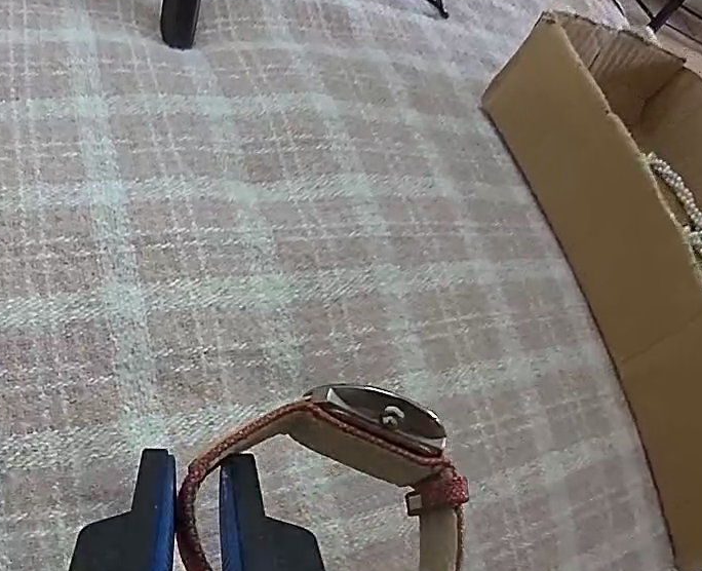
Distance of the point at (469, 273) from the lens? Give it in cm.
Roughly 24.8 centimetres.
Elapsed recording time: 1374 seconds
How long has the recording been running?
The recording has been running for 1374 seconds.
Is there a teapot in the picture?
No, there isn't.
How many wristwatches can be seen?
Just one.
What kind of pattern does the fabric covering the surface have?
It has a plaid pattern of pale crossing stripes.
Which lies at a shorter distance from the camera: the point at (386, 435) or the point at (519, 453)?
Looks like the point at (386, 435).
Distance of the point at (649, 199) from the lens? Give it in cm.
The point at (649, 199) sits about 23.6 centimetres away.
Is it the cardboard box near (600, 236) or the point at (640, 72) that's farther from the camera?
My answer is the point at (640, 72).
